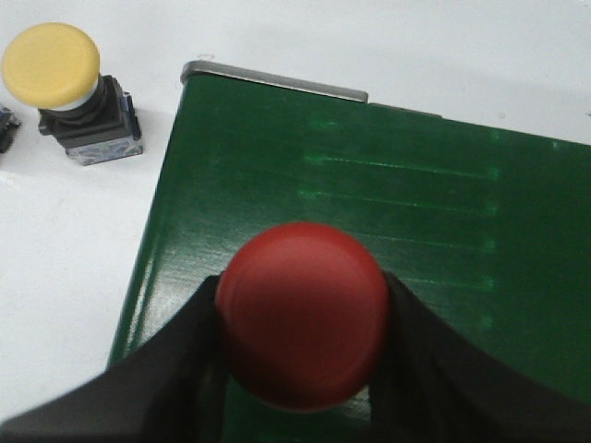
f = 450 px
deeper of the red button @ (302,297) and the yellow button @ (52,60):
the yellow button
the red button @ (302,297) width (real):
1.5 inches
